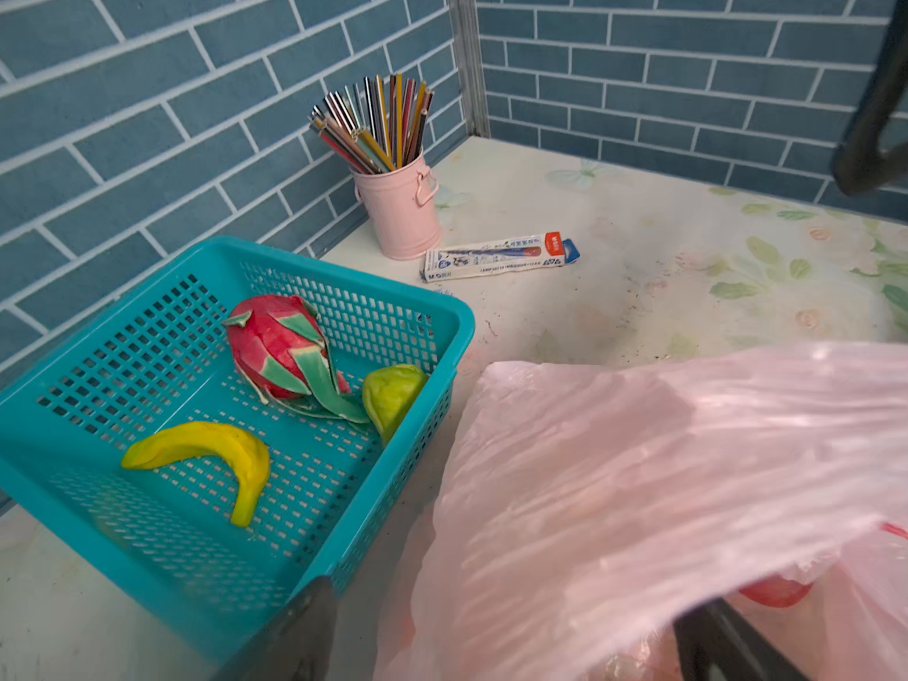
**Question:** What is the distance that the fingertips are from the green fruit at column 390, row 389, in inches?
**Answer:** 10.1 in in a straight line.

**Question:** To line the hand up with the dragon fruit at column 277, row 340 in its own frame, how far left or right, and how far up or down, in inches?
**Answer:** Move the gripper 7.9 in left and 2.2 in down.

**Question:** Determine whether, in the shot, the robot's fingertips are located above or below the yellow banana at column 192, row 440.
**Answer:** The robot's fingertips appear below the yellow banana at column 192, row 440 in the shot.

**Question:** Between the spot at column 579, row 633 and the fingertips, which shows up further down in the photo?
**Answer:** In the photo, the spot at column 579, row 633 appears further down.

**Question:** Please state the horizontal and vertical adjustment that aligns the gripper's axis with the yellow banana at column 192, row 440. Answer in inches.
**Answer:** Shift 11.2 in left and 5.3 in down.

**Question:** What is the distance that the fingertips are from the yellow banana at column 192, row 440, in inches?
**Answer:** 15.5 in in a straight line.

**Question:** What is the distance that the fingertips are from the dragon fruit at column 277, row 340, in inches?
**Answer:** 13.5 in in a straight line.

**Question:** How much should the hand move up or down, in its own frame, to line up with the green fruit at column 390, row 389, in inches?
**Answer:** The up/down offset of the green fruit at column 390, row 389 from the tool axis, in gripper coordinates, is 3.1 in down.

